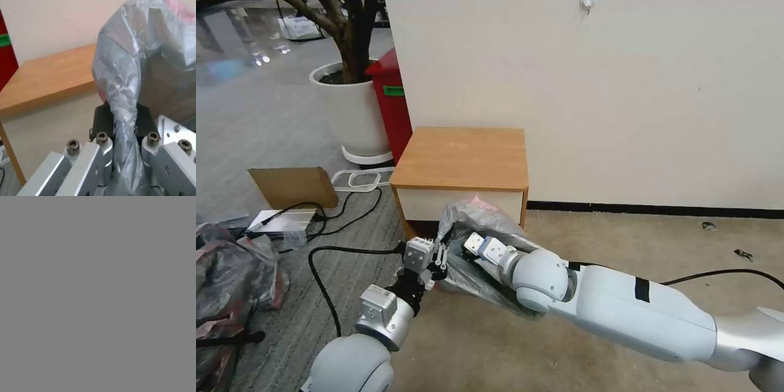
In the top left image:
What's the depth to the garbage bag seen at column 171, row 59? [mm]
114 mm

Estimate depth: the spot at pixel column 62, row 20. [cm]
59.6 cm

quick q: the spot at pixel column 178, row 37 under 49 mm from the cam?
no

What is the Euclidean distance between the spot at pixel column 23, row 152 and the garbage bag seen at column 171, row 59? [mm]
338 mm

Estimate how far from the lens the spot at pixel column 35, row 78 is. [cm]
39.2 cm

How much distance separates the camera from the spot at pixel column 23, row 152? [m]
0.335 m

